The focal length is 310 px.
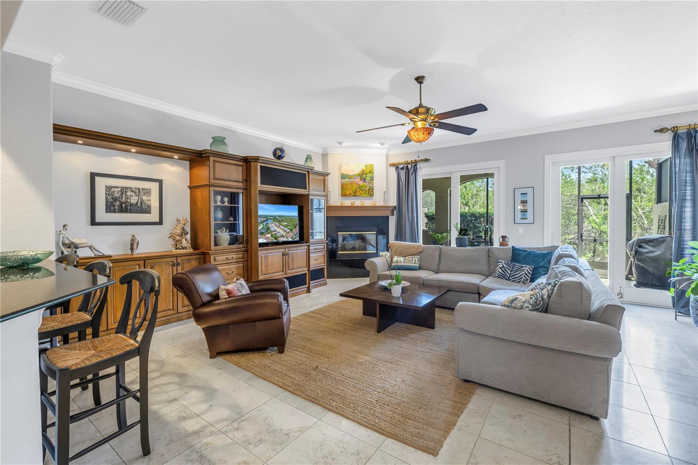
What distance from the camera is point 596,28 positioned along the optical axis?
253 centimetres

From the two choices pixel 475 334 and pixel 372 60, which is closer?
pixel 475 334

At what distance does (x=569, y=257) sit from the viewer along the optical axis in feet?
11.5

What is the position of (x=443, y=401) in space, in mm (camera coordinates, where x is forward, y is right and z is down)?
(2230, 673, 1196)

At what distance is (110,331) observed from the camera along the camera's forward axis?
3.42m

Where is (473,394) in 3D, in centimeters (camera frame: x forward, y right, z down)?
(232, 92, 120)

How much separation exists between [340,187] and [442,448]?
550 centimetres

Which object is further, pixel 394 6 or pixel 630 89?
pixel 630 89

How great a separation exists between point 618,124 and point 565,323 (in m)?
4.37

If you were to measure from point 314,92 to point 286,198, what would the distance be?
7.69 feet

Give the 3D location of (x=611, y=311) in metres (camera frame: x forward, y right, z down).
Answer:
(1.98, 1.65, 0.50)

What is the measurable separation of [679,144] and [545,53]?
3.04 metres

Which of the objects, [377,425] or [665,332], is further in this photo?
[665,332]

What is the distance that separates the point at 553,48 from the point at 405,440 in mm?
3384

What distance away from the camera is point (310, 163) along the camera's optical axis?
18.9ft

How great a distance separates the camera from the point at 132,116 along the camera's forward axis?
3.88 metres

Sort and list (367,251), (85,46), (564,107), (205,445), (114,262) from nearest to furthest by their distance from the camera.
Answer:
(205,445) < (85,46) < (114,262) < (564,107) < (367,251)

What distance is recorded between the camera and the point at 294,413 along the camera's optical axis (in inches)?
84.0

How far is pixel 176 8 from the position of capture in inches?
88.7

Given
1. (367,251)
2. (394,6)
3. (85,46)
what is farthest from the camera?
(367,251)

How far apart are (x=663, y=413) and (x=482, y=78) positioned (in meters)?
3.26

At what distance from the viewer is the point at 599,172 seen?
4.99 m

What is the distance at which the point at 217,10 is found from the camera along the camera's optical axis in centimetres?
228
